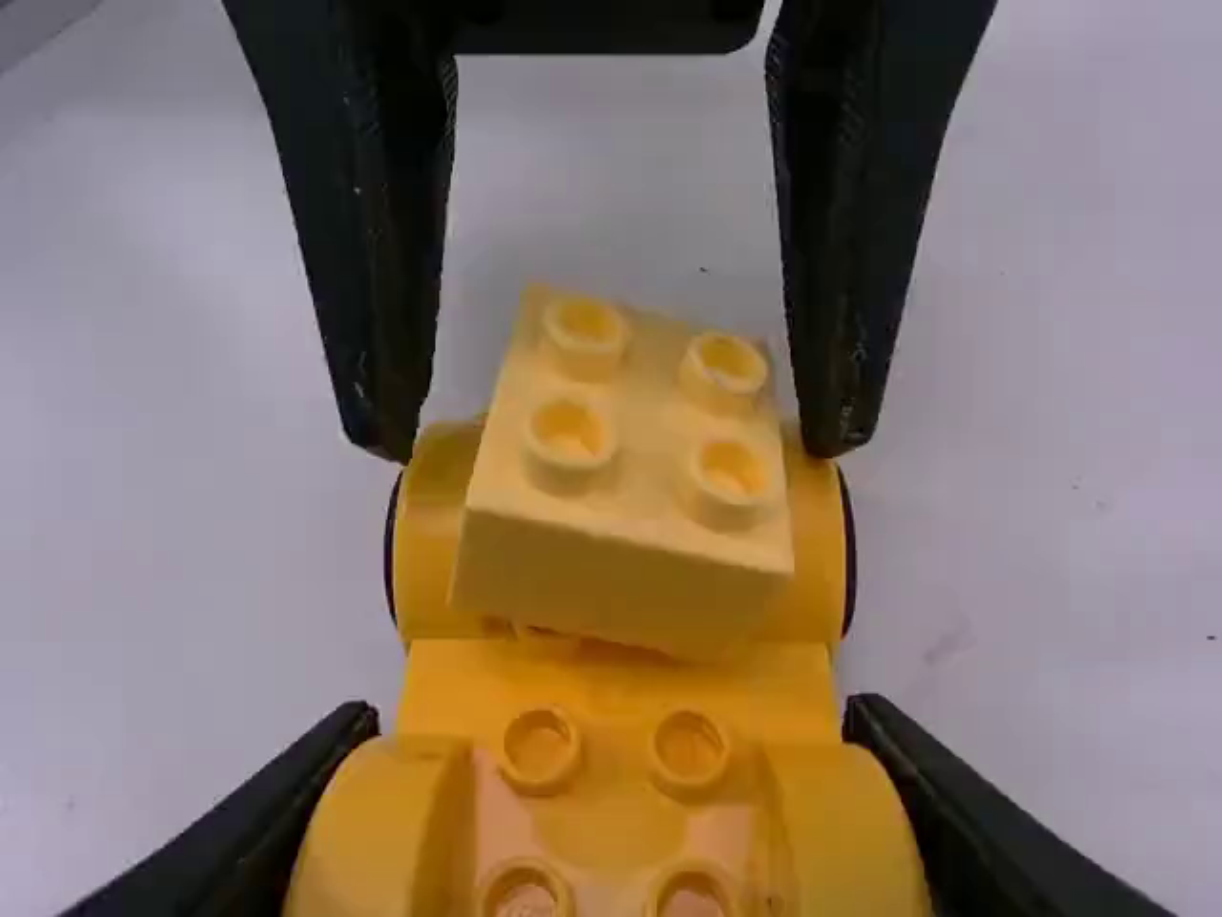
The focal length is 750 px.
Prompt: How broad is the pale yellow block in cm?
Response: 3.3 cm.

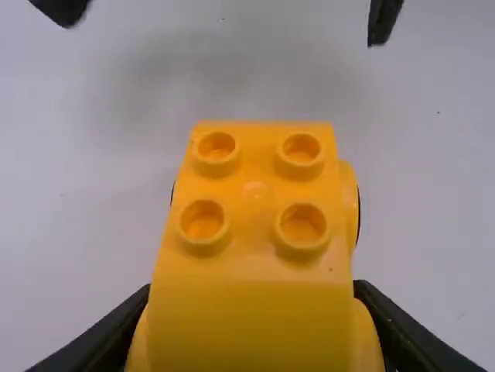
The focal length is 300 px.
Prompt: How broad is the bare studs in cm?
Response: 1.2 cm.

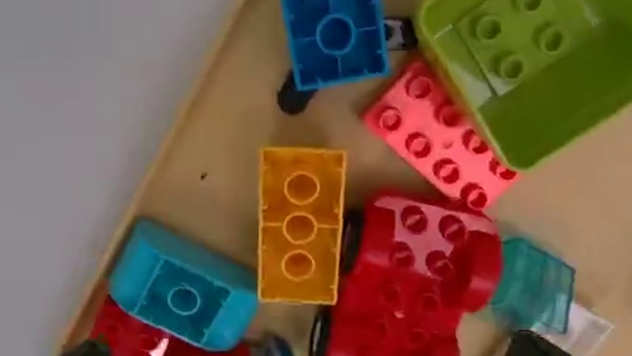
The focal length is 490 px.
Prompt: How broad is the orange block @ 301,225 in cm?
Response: 3.3 cm.

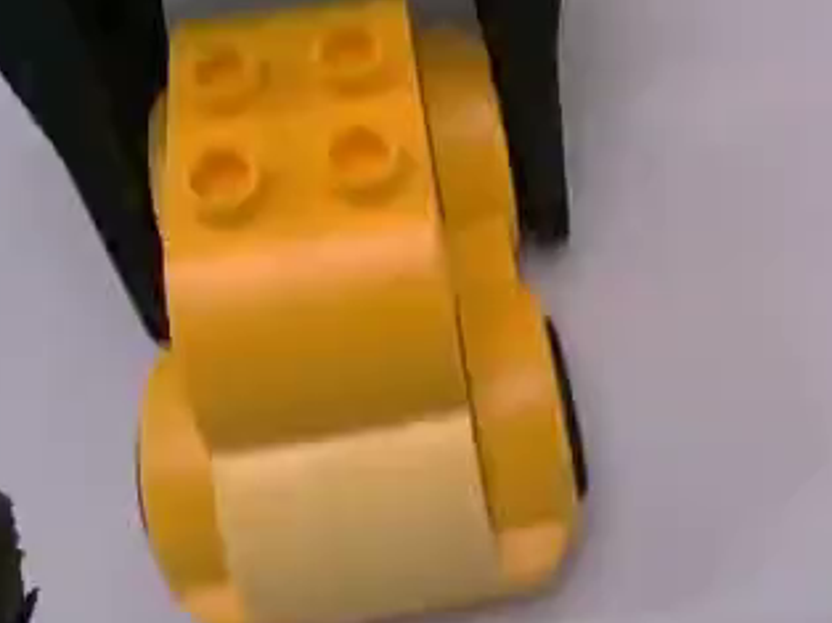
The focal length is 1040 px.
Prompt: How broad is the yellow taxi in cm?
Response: 4.8 cm.

